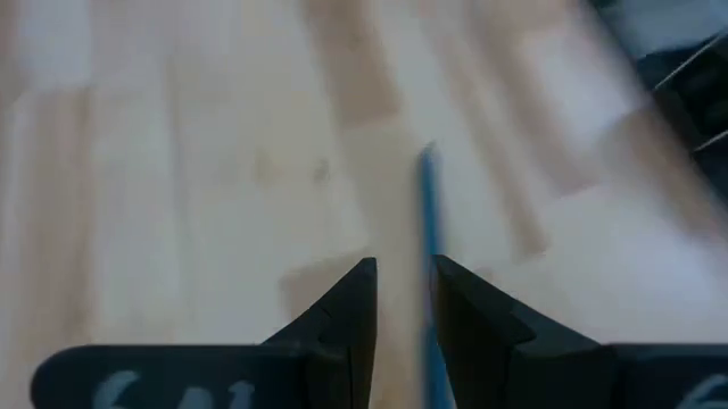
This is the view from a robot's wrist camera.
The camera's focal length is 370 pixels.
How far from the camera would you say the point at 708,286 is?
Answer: 7.0 inches
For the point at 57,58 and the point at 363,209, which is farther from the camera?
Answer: the point at 57,58
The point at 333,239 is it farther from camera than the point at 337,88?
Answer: nope
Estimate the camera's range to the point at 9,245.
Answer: 7.2 inches
